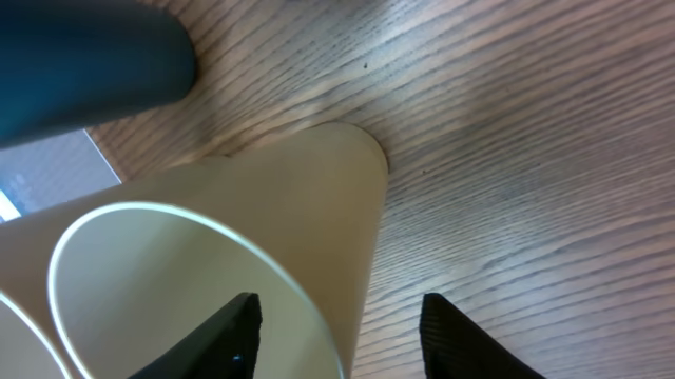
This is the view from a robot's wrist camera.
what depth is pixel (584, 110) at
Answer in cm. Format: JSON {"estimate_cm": 19.0}
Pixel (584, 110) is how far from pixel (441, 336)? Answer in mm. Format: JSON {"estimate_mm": 181}
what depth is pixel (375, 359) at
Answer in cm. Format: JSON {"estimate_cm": 29.2}
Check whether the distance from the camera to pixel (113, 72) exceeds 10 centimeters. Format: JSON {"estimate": true}
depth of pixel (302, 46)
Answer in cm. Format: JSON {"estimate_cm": 21.8}
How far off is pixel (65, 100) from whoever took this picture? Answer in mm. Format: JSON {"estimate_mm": 157}
